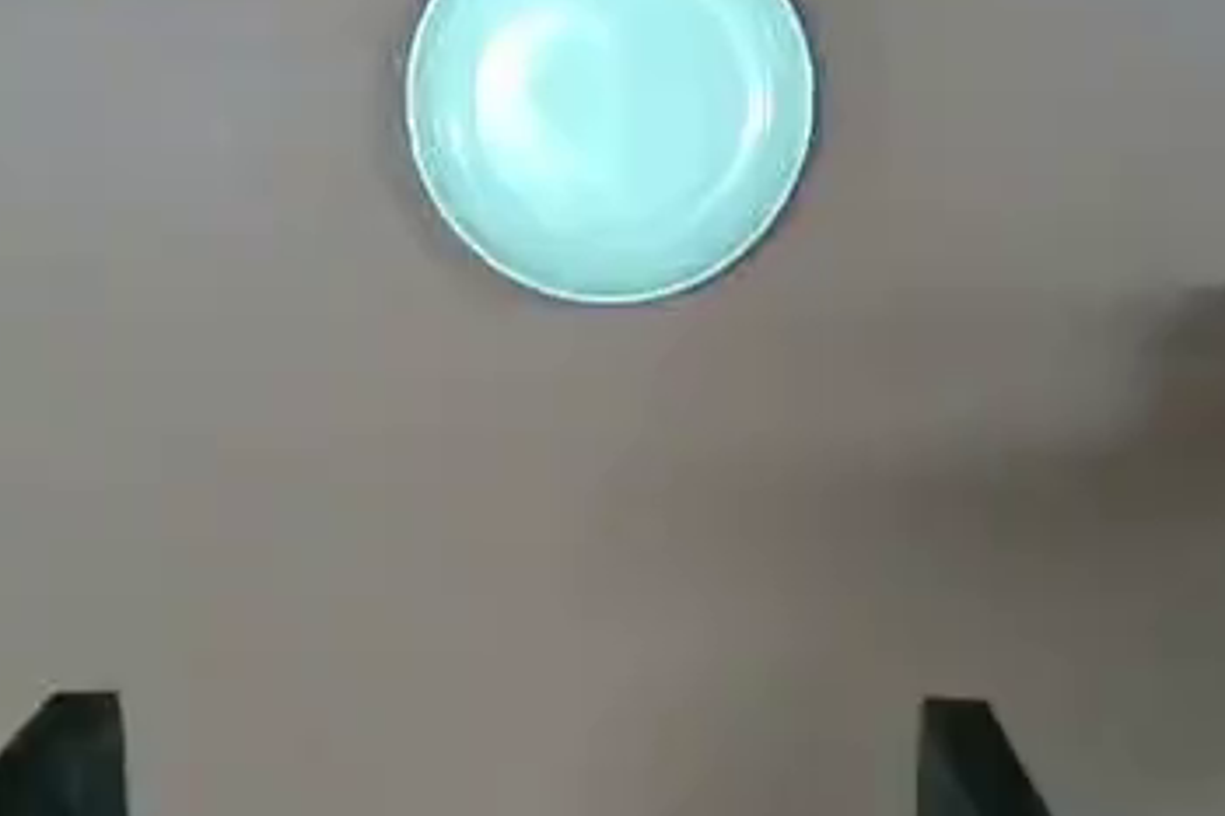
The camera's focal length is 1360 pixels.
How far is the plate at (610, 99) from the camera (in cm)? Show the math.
True size ≈ 20.3 cm
Edges: (404, 98), (817, 98)
Size in the image = 817 - 404 = 413 px
Distance = focal length × true size / size in the image = 1360 × 20.3 / 413 = 66.8 cm
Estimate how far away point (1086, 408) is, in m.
0.71
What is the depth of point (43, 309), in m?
0.69
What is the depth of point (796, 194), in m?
0.70
